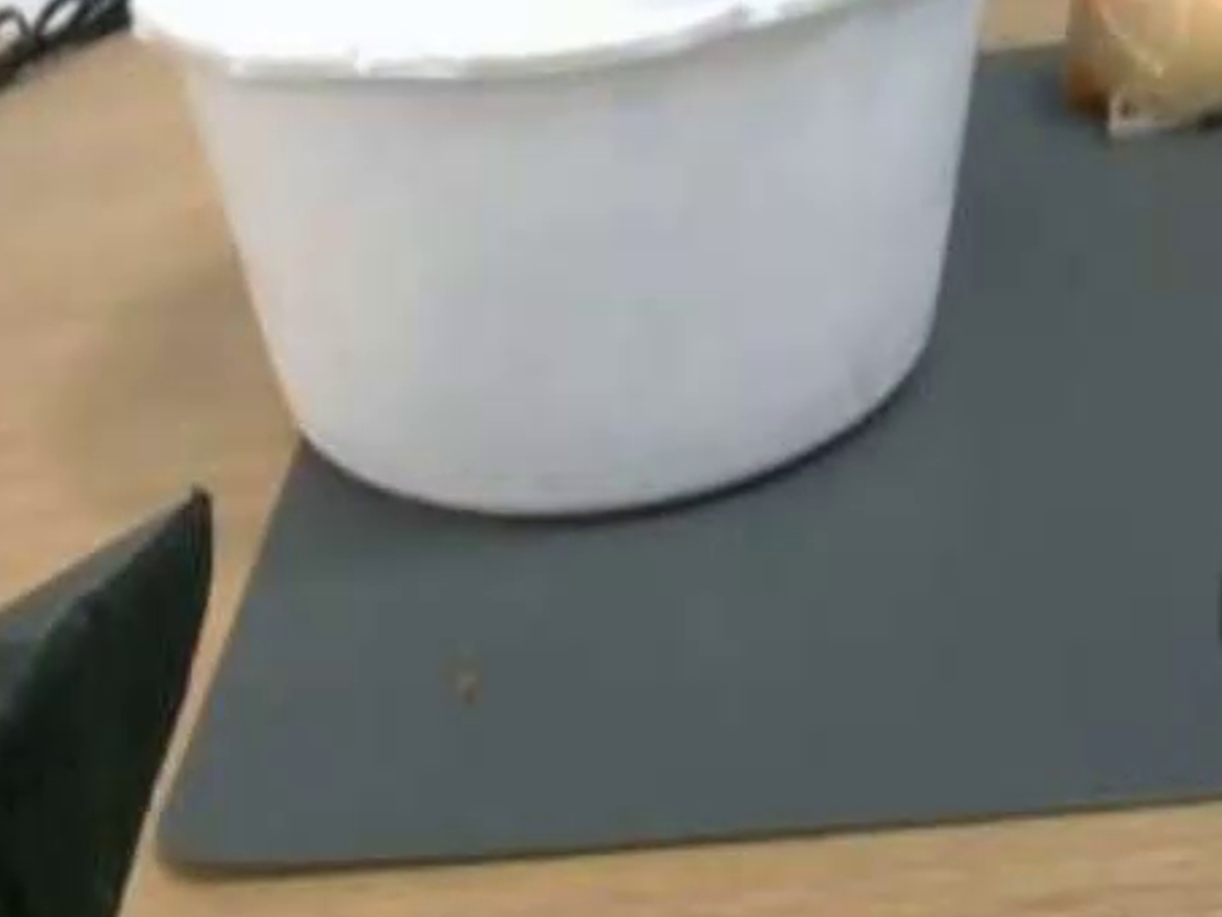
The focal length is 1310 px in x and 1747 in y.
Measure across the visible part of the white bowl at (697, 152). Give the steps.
Physical size: about 17.9 cm
Edges: (234, 230), (963, 108)
Apparent size = sqrt((963 - 234)^2 + (230 - 108)^2) = 739 px
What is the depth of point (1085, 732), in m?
0.262
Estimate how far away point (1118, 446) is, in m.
0.333
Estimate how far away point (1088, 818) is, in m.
0.249
